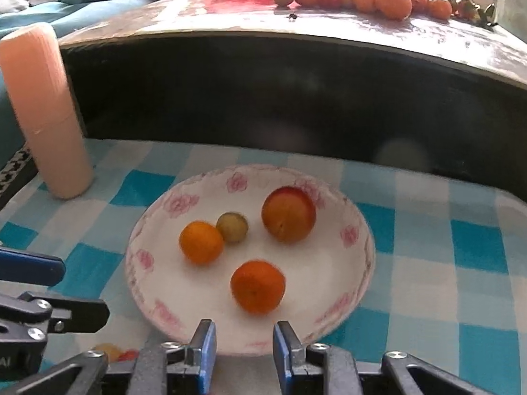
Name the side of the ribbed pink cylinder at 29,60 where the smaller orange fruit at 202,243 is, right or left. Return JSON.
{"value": "right"}

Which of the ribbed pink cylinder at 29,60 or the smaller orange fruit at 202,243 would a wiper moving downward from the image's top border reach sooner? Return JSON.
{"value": "the ribbed pink cylinder"}

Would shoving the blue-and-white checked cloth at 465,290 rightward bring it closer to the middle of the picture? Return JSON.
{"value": "no"}

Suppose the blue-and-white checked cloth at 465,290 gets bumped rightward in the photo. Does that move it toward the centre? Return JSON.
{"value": "no"}

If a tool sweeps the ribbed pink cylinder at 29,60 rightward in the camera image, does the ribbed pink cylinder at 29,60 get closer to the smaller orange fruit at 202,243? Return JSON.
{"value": "yes"}

